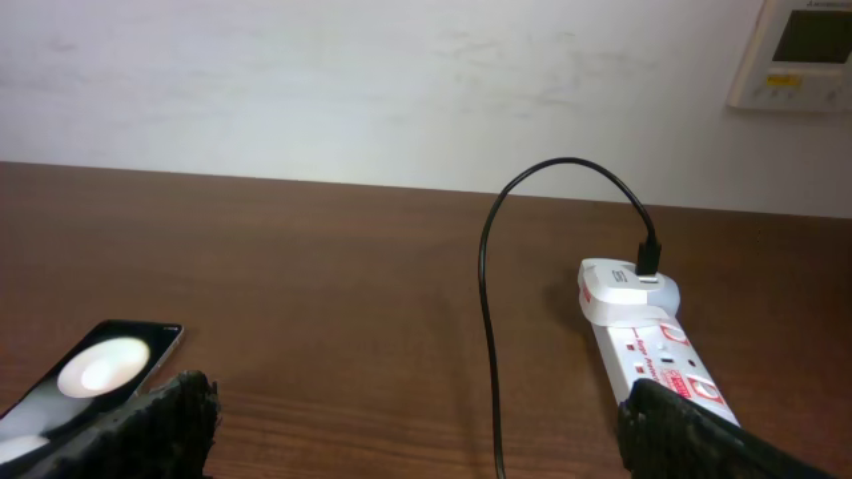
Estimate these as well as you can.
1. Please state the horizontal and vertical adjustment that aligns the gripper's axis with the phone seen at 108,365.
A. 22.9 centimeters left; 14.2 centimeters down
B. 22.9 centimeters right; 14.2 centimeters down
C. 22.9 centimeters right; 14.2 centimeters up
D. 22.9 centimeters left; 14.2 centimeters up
A
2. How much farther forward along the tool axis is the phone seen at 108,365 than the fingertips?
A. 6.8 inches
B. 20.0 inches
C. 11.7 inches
A
